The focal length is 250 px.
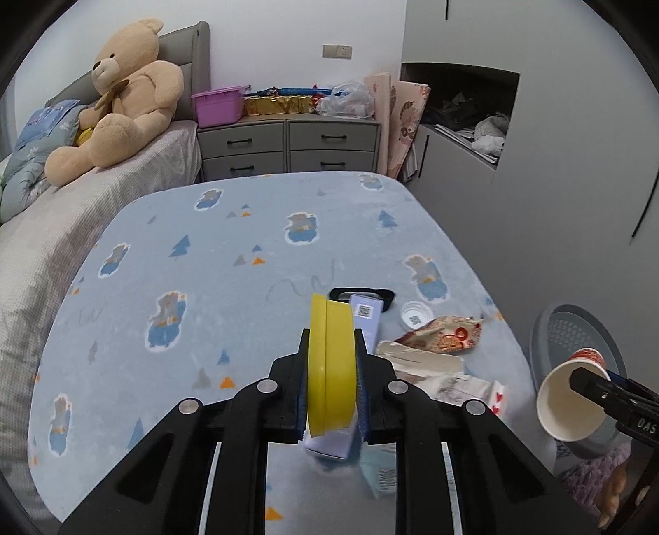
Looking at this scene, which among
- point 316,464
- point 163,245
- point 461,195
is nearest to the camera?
point 316,464

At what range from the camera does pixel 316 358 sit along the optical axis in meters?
0.095

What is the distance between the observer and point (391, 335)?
267mm

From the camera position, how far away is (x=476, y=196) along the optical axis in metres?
0.777

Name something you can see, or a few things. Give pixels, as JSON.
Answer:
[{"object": "clear lid", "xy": [415, 315]}, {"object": "grey cupboard wall", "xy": [556, 164]}, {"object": "teddy bear", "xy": [119, 98]}, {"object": "yellow plastic lid ring", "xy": [332, 366]}]

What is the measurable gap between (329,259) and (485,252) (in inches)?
27.25

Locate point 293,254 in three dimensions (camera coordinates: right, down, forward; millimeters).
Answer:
(-51, -37, 348)

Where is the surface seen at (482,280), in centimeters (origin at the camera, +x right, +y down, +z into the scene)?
(54.5, -0.1, 79.3)

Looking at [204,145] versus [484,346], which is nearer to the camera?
[484,346]

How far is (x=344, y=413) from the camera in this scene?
94 mm

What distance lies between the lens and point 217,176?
114.7cm

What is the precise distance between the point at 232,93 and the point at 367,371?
4.174 ft

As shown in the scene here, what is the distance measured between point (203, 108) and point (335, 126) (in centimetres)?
66.0

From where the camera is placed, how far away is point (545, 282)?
1.660 feet

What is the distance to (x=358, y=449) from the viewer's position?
0.181 meters

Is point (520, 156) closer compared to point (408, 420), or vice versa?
point (408, 420)

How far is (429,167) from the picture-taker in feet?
3.529

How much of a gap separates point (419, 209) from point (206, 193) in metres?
0.441
